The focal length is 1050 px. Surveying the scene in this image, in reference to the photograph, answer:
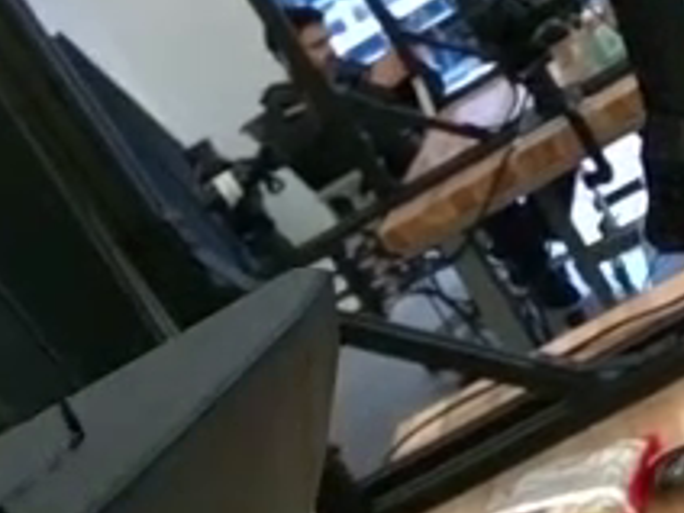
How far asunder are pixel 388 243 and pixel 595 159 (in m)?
0.41

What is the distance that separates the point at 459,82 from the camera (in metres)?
2.93

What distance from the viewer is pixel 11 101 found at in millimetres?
790

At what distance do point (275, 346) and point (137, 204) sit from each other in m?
0.72

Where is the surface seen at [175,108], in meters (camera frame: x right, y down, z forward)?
(-0.559, -0.526, 3.823)

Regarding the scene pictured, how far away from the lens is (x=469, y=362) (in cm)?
79.2

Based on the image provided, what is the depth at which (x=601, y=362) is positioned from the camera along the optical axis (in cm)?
80.2

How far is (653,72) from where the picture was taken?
0.67 metres

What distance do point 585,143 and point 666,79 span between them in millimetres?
1080

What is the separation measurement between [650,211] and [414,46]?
2.33 m

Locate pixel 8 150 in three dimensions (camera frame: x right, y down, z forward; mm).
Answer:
(-1060, -359, 3680)

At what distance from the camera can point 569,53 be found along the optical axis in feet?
5.81

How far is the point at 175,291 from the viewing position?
811mm

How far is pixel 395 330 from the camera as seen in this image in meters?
0.80

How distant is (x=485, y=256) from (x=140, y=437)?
1935 mm

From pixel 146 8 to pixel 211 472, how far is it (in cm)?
385.1

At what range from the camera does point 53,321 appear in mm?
3794

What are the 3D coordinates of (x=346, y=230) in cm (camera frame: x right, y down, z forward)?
(1.8, -5.2, 205.2)
